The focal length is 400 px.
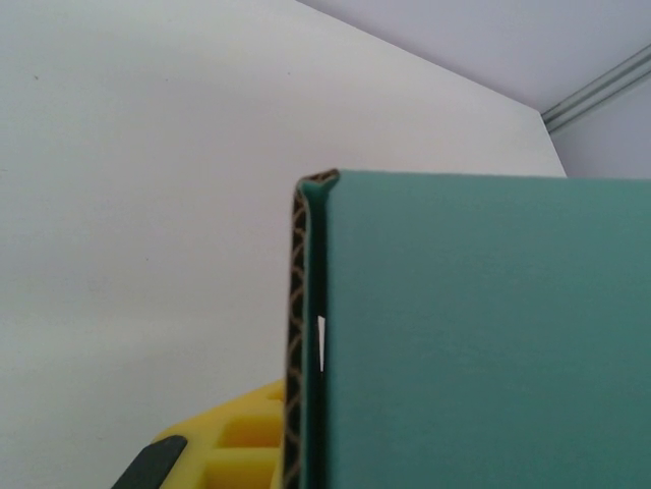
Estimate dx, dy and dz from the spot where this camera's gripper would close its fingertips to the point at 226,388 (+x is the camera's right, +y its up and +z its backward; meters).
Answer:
(-0.056, -0.047, -0.132)

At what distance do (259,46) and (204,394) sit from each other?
11.48 inches

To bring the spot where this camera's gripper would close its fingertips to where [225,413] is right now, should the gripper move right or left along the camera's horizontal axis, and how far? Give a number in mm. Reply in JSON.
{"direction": "left", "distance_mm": 19}

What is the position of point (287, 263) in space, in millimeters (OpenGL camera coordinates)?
(-24, -13, -281)

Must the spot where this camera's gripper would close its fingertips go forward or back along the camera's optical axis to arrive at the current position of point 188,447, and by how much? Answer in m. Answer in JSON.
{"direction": "back", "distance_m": 0.032}

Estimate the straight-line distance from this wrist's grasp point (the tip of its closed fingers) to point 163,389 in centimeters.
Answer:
14.8

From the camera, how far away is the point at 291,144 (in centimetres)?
32.9

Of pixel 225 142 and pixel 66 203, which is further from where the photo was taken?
pixel 225 142

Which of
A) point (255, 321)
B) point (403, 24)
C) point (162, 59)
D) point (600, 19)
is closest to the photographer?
point (255, 321)

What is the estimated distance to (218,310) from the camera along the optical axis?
24.0cm

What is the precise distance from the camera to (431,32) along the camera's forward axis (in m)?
0.480

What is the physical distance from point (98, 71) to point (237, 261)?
152mm

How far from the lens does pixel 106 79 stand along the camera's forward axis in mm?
257

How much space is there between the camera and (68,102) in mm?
237

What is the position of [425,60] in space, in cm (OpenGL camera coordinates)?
(13.8, 24.4, -52.6)

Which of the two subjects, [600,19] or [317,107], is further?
[600,19]

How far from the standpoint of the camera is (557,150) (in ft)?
2.319

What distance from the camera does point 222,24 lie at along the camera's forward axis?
337 millimetres

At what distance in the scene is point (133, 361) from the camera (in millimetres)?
205

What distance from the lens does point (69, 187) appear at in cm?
21.9

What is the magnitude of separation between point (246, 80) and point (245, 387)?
23.9cm

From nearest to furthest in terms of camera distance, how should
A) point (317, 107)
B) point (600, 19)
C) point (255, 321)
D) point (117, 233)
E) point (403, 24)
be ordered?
point (117, 233) < point (255, 321) < point (317, 107) < point (403, 24) < point (600, 19)

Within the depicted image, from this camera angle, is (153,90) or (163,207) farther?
(153,90)

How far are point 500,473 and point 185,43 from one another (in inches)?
13.44

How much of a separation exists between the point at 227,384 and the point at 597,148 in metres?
0.710

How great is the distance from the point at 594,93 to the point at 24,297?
80.1cm

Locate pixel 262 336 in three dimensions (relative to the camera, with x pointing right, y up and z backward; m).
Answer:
(-0.037, -0.058, -0.250)
